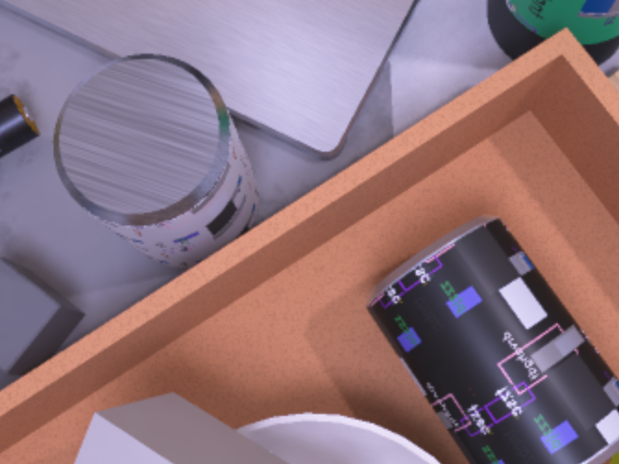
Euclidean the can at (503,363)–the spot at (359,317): 9.7 centimeters.
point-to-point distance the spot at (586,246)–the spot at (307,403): 16.0 centimeters.
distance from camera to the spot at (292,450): 39.6 centimeters.
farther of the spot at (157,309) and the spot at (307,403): The spot at (307,403).
